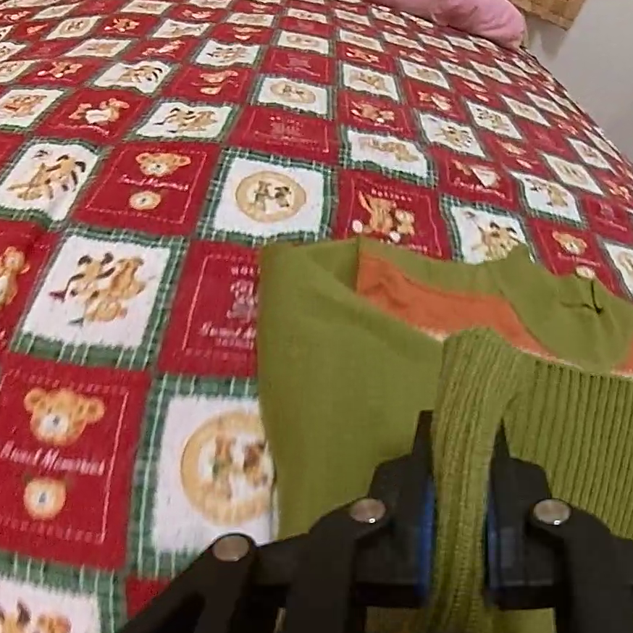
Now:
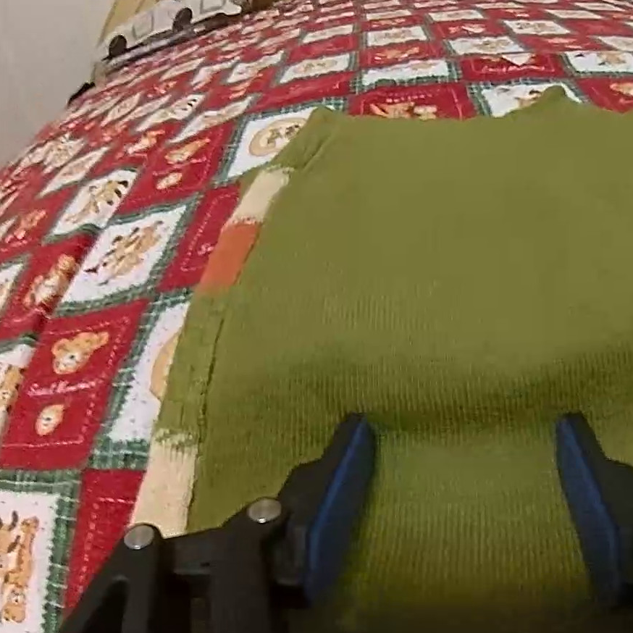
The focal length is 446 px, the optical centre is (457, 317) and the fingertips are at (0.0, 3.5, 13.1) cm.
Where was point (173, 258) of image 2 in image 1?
[167, 325]
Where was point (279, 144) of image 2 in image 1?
[268, 209]
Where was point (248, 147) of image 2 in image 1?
[235, 194]
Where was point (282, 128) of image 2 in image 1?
[271, 185]
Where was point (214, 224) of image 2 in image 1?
[211, 295]
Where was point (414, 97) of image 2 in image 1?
[396, 196]
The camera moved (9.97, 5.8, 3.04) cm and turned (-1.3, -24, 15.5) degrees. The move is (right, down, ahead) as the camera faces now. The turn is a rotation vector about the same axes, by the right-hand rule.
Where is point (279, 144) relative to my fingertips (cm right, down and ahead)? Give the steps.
Match in image 1: (268, 209)
Lens distortion: large, but it mostly cancels out here
With the camera's turn undone = (268, 209) rotated by (1.3, 24, -15.5) degrees = (442, 234)
Shift in x = 442 - 279 = 163 px
Pixels from centre = 442 - 457 = -15 px
Depth = (focal length * move right - pixels from centre * move ahead) / shift = (446 * 9.97 - (-15) * 3.04) / 163 = (4446.62 - (-45.6)) / 163 = 4492.22 / 163 = 27.6 cm
Right of the camera ~ -12.4 cm
Down from the camera ~ -12.0 cm
From the fingertips = (right, down, depth) - fingertips = (-12.4, -12.0, 27.6) - (0.0, 3.5, 13.1) = (-12.4, -15.5, 14.5) cm
Is that point where the fingertips would close? no
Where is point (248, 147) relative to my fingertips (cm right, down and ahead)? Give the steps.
Match in image 1: (235, 194)
Lens distortion: large, but it mostly cancels out here
With the camera's turn undone = (235, 194) rotated by (1.3, 24, -15.5) degrees = (413, 231)
Shift in x = 413 - 248 = 165 px
Pixels from centre = 413 - 457 = -44 px
Depth = (focal length * move right - pixels from centre * move ahead) / shift = (446 * 9.97 - (-44) * 3.04) / 165 = (4446.62 - (-133.76)) / 165 = 4580.38 / 165 = 27.8 cm
Right of the camera ~ -15.0 cm
Down from the camera ~ -12.2 cm
From the fingertips = (right, down, depth) - fingertips = (-15.0, -12.2, 27.8) - (0.0, 3.5, 13.1) = (-15.0, -15.7, 14.7) cm
Is that point where the fingertips would close? no
